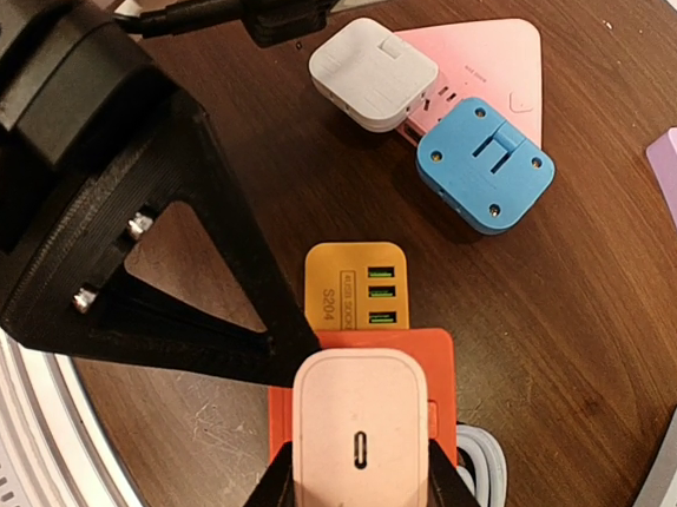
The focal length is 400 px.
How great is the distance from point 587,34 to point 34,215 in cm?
41.1

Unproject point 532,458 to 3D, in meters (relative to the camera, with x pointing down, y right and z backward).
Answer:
(0.118, 0.110, -0.190)

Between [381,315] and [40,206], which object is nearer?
[40,206]

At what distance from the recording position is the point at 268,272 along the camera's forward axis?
0.303 feet

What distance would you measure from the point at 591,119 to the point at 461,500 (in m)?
0.295

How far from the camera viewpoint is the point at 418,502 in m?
0.070

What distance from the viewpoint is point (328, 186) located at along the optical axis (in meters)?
0.237

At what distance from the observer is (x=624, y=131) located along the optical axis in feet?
0.820

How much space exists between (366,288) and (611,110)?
254 mm

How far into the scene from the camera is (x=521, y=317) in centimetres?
21.3

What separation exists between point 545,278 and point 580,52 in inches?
8.50

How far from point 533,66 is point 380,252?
155 mm

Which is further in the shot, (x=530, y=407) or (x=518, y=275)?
(x=518, y=275)

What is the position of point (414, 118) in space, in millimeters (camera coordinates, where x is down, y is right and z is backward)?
(-77, 43, -216)

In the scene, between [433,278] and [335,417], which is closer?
[335,417]

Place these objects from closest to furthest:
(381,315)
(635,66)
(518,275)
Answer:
(381,315) → (518,275) → (635,66)

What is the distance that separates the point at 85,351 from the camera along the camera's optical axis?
0.255 ft

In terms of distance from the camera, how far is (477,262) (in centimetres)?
22.3

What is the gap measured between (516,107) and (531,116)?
0.034 feet

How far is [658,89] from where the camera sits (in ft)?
0.869

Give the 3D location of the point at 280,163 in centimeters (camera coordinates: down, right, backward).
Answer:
(-5.6, -3.6, -24.2)

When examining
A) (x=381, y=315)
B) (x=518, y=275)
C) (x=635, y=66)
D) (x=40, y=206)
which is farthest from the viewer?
(x=635, y=66)

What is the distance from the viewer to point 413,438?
73mm
